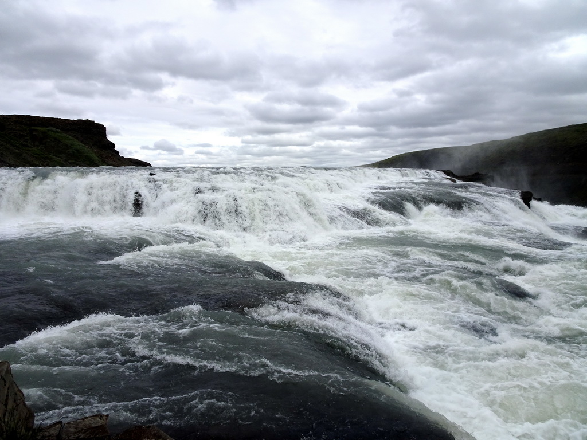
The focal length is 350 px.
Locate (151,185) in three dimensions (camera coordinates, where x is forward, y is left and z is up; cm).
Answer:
(1861, 745, 179)

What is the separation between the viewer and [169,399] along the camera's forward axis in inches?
171

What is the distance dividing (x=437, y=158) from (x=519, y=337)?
62.5 m

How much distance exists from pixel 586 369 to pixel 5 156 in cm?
4585

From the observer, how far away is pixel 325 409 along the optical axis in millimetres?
4320

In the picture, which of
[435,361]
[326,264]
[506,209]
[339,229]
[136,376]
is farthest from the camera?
[506,209]

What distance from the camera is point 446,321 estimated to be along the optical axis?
7.17 meters

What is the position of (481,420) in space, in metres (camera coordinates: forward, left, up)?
(4.52, -2.39, -2.56)

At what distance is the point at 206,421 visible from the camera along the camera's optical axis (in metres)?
4.00

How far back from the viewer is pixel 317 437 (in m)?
3.88

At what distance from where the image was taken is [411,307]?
25.5ft

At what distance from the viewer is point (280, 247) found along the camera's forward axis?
13828 mm

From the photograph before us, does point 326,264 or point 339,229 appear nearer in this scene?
point 326,264

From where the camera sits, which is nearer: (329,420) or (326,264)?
(329,420)

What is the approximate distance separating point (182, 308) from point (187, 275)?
228 centimetres

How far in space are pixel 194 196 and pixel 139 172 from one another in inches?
204

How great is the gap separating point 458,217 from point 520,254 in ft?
28.0

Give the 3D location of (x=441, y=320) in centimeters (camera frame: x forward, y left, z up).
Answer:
(717, -299, -204)

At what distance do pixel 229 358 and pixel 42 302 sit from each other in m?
4.39

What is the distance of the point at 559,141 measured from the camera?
4528 cm

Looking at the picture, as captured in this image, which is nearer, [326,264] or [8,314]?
[8,314]

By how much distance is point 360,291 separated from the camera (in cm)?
865

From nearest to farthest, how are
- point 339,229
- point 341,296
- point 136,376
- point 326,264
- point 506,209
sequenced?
point 136,376
point 341,296
point 326,264
point 339,229
point 506,209
